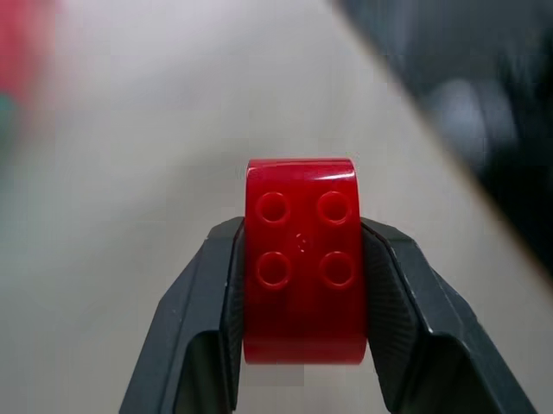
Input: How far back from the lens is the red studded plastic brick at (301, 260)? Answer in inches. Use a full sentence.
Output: The distance between the lens and the red studded plastic brick at (301, 260) is 3.2 in.
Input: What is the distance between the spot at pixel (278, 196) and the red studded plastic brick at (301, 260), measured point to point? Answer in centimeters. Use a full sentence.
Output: The straight-line distance between the spot at pixel (278, 196) and the red studded plastic brick at (301, 260) is 1.7 cm.
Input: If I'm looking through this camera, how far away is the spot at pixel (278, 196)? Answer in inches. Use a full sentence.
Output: The distance between the lens and the spot at pixel (278, 196) is 3.4 in.
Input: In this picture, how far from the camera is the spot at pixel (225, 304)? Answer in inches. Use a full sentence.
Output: Relative to the camera, the spot at pixel (225, 304) sits at a depth of 2.4 in.
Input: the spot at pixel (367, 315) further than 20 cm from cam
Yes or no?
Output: No
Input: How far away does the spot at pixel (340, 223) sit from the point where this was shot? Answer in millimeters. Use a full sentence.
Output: In camera coordinates, the spot at pixel (340, 223) has a depth of 83 mm.
